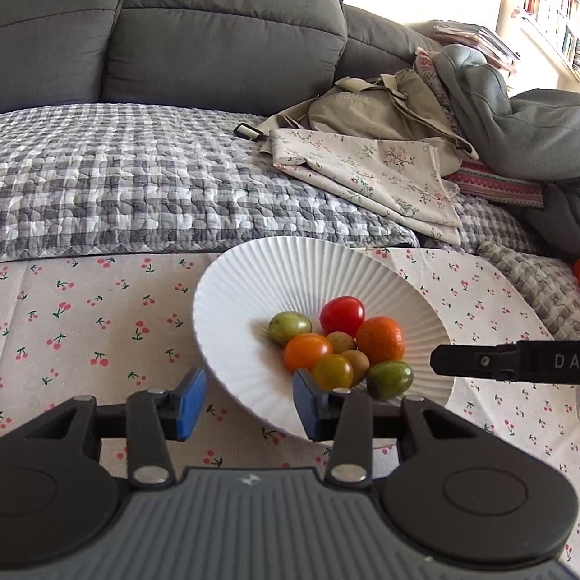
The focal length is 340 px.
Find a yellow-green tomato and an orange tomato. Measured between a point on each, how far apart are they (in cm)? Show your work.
Yellow-green tomato: pixel (332, 372), depth: about 20.8 cm
Orange tomato: pixel (307, 351), depth: about 22.7 cm
Difference across the image: about 1.7 cm
Depth difference = 22.7 - 20.8 = 1.9 cm
Total distance = sqrt(difference across the image^2 + depth difference^2) = sqrt(1.7^2 + 1.9^2) = 2.5 cm
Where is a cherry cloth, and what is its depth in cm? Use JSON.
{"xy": [29, 336], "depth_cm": 22.8}
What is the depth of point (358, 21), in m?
0.690
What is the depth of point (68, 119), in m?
0.506
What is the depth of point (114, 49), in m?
0.591
